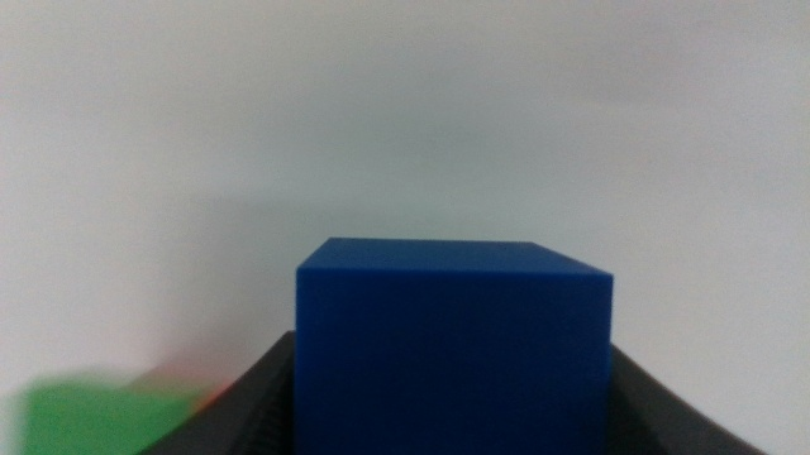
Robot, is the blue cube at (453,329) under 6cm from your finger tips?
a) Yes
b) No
a
